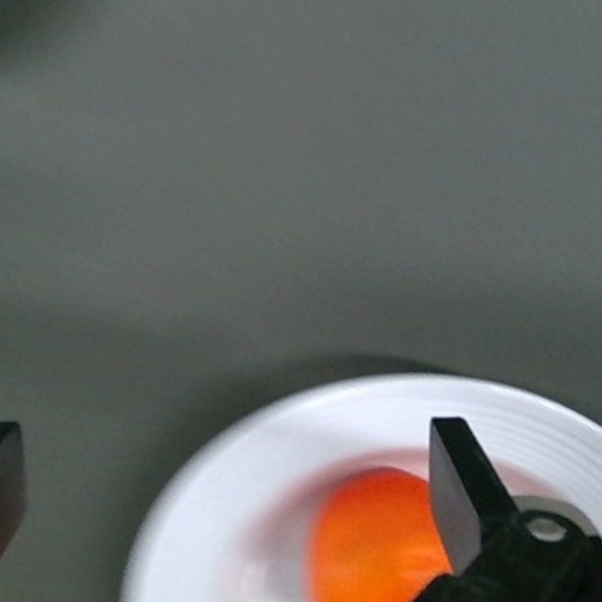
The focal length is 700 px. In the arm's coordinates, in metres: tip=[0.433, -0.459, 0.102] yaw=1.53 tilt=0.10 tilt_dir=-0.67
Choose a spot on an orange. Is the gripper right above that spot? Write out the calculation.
Orange: at (378, 548)
Spot straight below the gripper: (263, 311)
Offset right in the picture ≈ 0.043 m
Offset up in the picture ≈ -0.080 m
Picture right, in the arm's axes = (cos(yaw), sin(yaw)) = (cos(1.53), sin(1.53)) = (0.041, 0.999)
Picture up, in the arm's axes = (-sin(yaw), cos(yaw)) = (-0.999, 0.041)
Move = offset right * picture right + offset up * picture up = 0.043 * (0.041, 0.999) + (-0.080) * (-0.999, 0.041) = (0.082, 0.040) m
Goal = tip + move = (0.433, -0.459) + (0.082, 0.040) = (0.515, -0.419) m
Length of the move = sqrt(0.082^2 + 0.040^2) = 0.091 m
Lined up (within 0.02 m)? 0.091 >= 0.02, so no
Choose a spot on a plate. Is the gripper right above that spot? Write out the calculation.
Plate: at (218, 557)
Spot straight below the gripper: (263, 311)
Offset right in the picture ≈ -0.018 m
Offset up in the picture ≈ -0.095 m
Picture right, in the arm's axes = (cos(yaw), sin(yaw)) = (cos(1.53), sin(1.53)) = (0.041, 0.999)
Picture up, in the arm's axes = (-sin(yaw), cos(yaw)) = (-0.999, 0.041)
Move = offset right * picture right + offset up * picture up = -0.018 * (0.041, 0.999) + (-0.095) * (-0.999, 0.041) = (0.094, -0.022) m
Goal = tip + move = (0.433, -0.459) + (0.094, -0.022) = (0.527, -0.481) m
Length of the move = sqrt(0.094^2 + (-0.022)^2) = 0.097 m
Lined up (within 0.02 m)? 0.097 >= 0.02, so no
